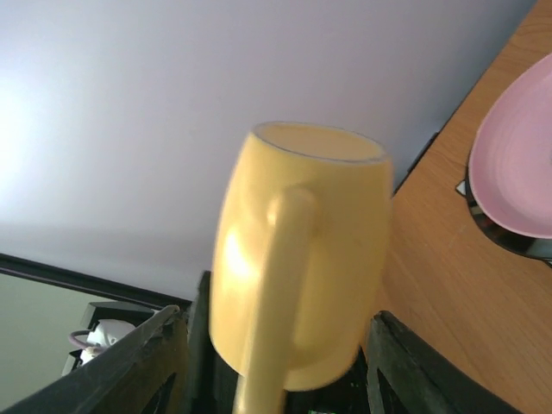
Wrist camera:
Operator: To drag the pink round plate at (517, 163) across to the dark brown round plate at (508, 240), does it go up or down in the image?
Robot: down
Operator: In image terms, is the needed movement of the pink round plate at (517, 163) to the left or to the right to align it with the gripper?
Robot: left
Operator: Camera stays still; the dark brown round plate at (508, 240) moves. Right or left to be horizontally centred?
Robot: left
